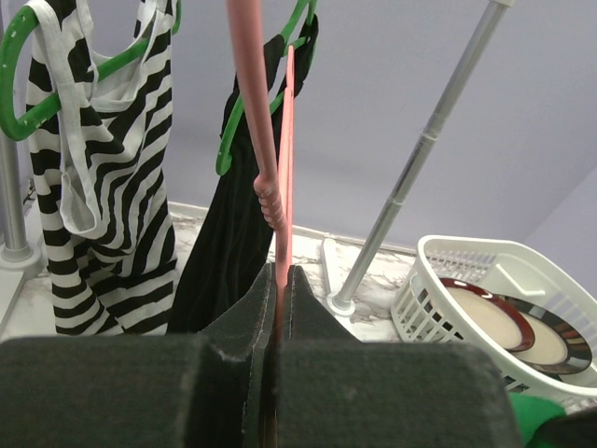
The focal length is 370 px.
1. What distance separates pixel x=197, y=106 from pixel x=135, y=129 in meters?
The segment joining pixel x=197, y=106 and pixel x=135, y=129 has a length of 0.275 m.
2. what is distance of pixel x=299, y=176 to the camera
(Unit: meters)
The picture puts pixel x=299, y=176 at a depth of 0.780 m.
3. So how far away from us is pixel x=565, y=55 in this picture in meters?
Relative to the camera, pixel x=565, y=55 sits at a depth of 0.691 m.
